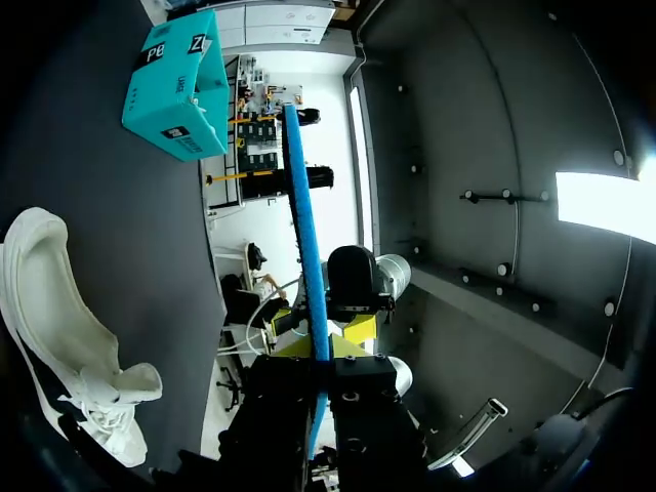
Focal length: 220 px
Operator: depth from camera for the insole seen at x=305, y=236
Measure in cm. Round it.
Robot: 8 centimeters
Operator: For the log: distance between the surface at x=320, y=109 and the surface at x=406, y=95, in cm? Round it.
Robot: 146 centimeters
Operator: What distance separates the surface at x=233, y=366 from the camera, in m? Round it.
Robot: 3.16 meters
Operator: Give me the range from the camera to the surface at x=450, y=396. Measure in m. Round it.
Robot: 2.50 meters
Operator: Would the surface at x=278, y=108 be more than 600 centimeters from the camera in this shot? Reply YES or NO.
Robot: NO
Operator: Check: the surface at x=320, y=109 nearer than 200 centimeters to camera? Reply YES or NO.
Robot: NO
